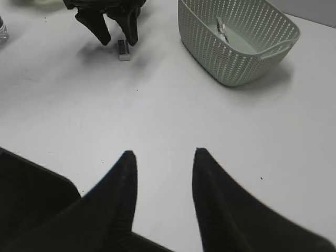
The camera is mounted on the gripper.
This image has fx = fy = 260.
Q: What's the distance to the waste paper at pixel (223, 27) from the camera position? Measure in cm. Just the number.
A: 52.2
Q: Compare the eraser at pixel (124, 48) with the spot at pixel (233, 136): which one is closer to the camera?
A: spot at pixel (233, 136)
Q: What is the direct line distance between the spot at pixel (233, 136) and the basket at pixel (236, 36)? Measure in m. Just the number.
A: 0.249
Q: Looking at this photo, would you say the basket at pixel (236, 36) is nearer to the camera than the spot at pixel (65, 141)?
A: Nope
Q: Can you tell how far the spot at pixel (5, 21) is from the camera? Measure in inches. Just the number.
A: 20.6
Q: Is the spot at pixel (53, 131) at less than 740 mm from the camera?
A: Yep
